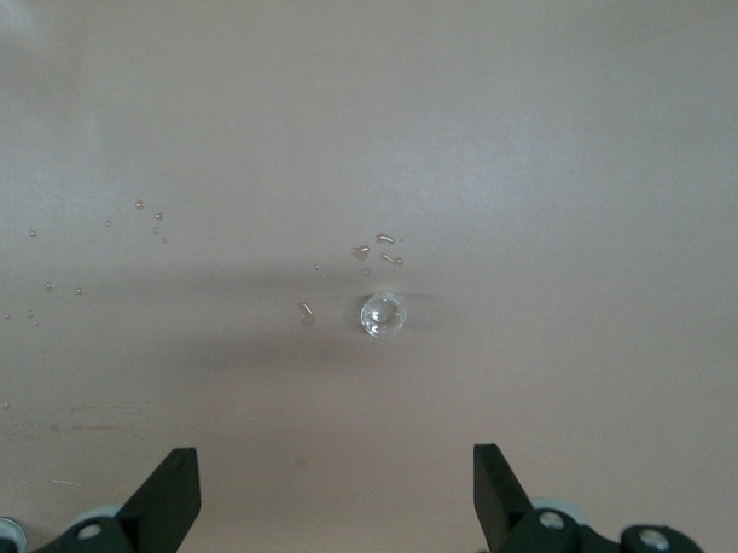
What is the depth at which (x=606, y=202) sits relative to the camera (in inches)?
22.80

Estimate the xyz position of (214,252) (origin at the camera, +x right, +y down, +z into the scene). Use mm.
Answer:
(-200, -30, 605)

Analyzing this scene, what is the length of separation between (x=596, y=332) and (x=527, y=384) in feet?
0.362

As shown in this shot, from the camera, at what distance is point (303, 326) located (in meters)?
0.612

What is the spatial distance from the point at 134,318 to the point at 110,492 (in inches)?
10.08

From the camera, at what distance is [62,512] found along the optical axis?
2.149 feet

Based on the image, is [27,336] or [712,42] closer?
[712,42]

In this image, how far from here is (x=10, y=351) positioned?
630mm

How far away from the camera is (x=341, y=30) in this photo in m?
0.567

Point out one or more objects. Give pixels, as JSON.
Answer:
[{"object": "glass cup", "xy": [382, 315]}]

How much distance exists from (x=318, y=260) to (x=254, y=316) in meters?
0.114

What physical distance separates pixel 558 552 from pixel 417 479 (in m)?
0.582

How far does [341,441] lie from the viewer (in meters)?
0.629

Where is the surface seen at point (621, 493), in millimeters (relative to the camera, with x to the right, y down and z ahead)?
(343, 294, 625)

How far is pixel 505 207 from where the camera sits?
585mm

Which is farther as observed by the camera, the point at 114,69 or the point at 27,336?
the point at 27,336

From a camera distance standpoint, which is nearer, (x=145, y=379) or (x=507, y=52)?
(x=507, y=52)

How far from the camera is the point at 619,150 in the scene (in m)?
0.571
